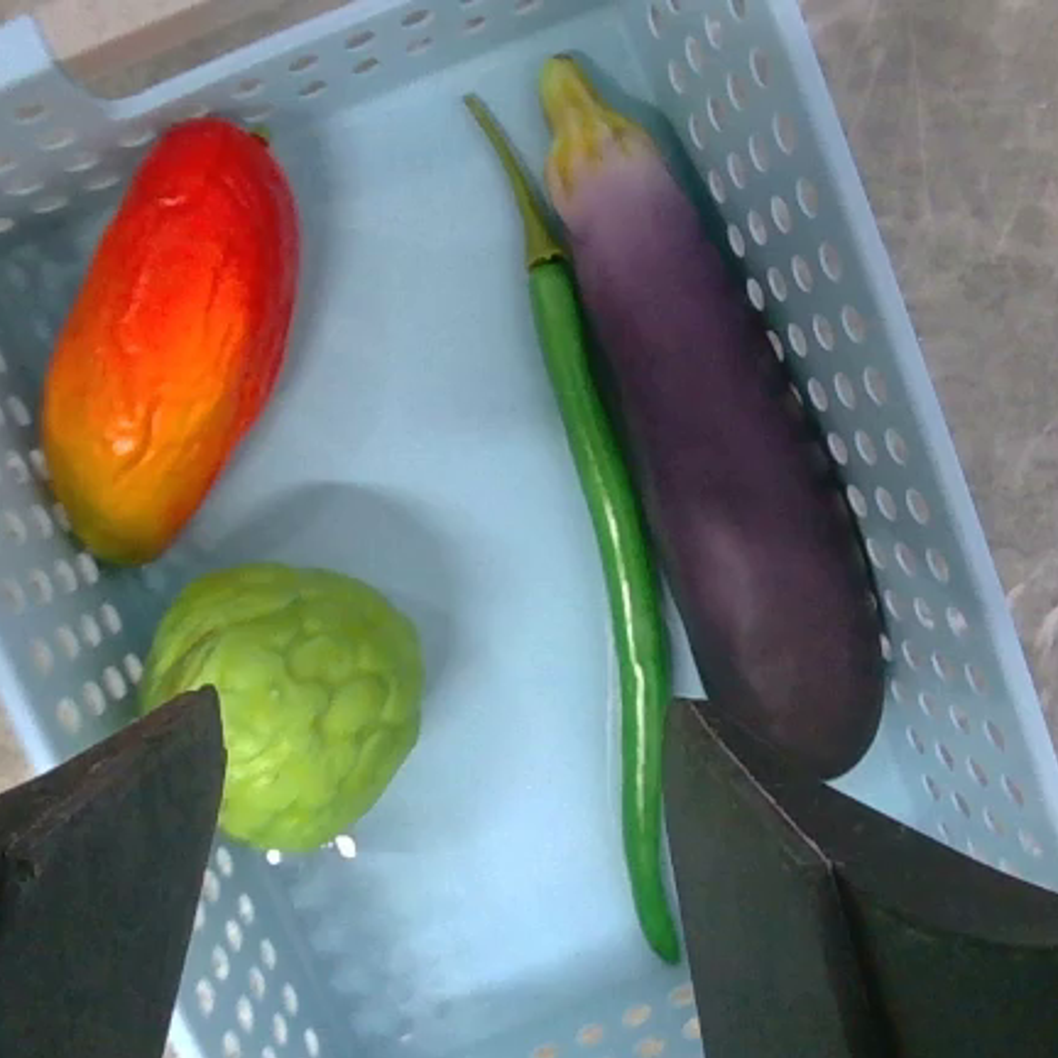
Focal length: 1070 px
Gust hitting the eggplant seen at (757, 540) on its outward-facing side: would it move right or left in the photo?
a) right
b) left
b)

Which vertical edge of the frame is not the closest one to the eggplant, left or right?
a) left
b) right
a)

